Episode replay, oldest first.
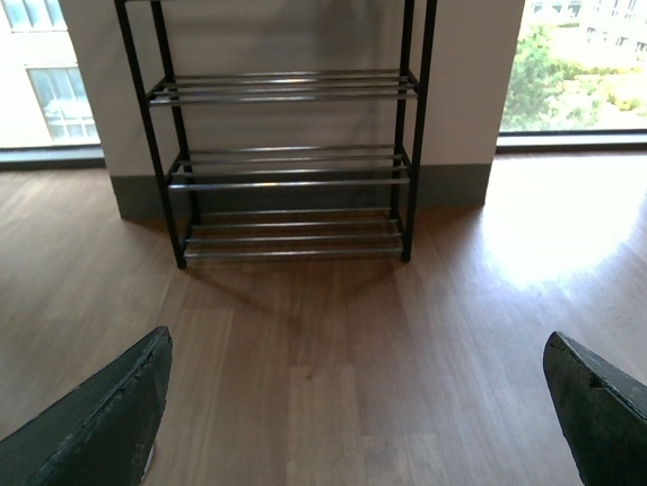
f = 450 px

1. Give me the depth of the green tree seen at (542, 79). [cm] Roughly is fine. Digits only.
142
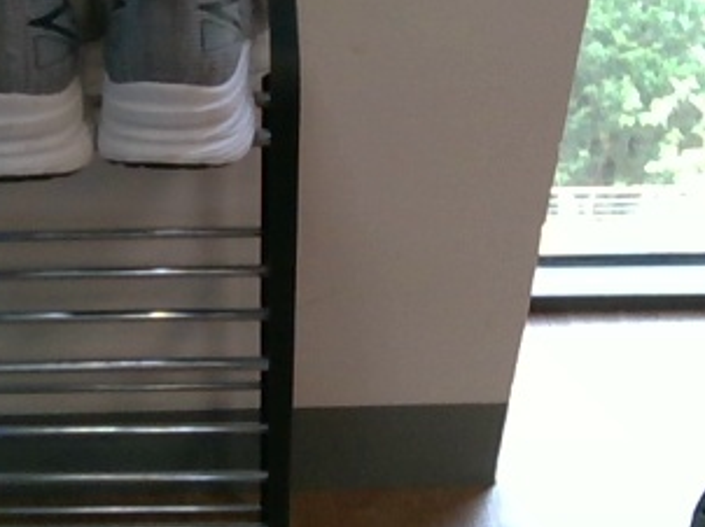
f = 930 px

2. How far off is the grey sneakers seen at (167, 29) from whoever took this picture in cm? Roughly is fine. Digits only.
45
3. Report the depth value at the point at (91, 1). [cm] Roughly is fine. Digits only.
50
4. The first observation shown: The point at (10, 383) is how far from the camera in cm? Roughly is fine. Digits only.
71
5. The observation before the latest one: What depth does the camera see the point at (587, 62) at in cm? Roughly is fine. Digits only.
140
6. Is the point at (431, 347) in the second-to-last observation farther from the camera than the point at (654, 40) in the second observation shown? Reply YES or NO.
NO
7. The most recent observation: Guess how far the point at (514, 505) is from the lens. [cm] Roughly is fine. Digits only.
100
